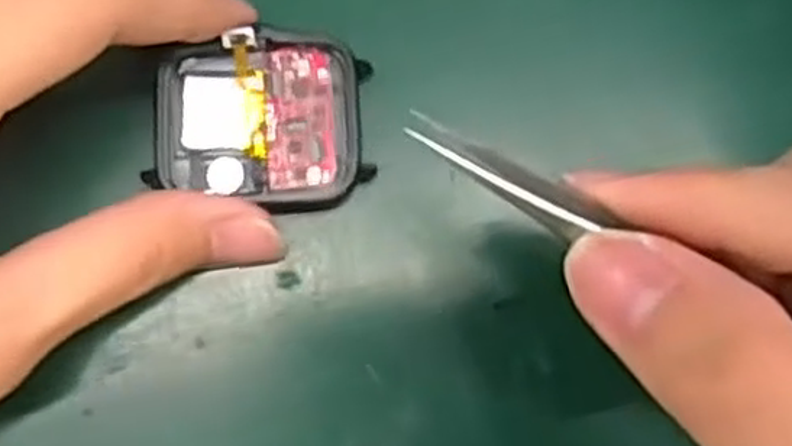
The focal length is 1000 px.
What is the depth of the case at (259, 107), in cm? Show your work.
Endpoints: (142, 172), (376, 170)
Actual span ≈ 5.0 cm
Apparent span = √((376 - 142)² + (172 - 170)²) = 234 px
Depth = focal length × actual span / apparent span = 1000 × 5.0 / 234 = 21.4 cm
